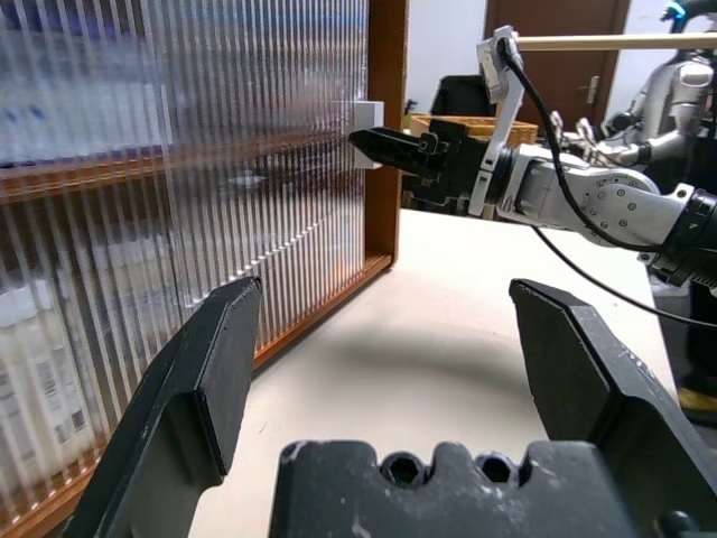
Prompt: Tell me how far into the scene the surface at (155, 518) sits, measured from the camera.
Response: 6.5 centimetres from the camera.

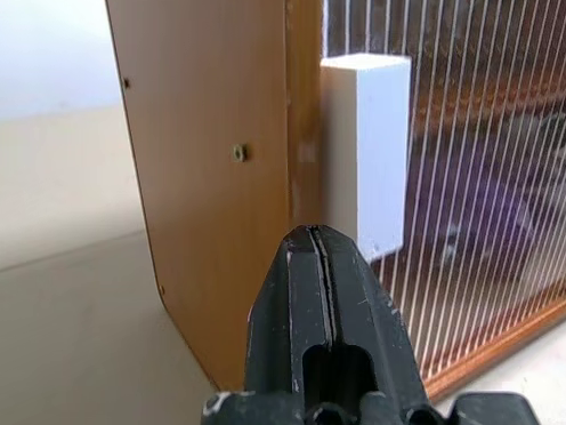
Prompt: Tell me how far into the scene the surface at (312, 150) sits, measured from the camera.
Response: 10.9 centimetres from the camera.

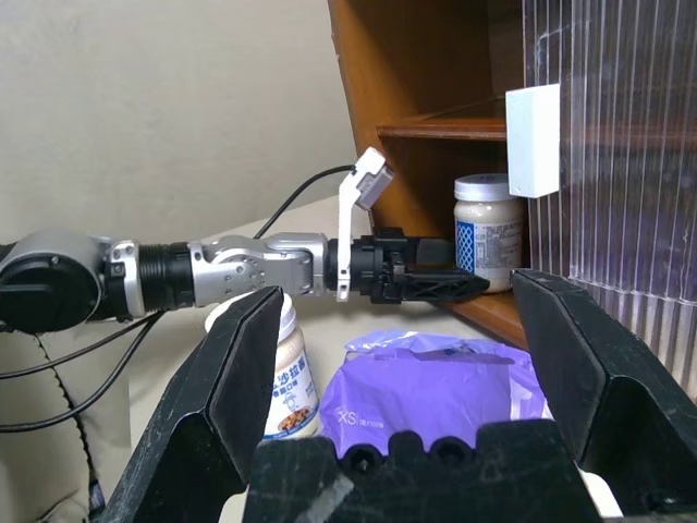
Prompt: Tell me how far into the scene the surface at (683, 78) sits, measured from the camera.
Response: 18.6 centimetres from the camera.

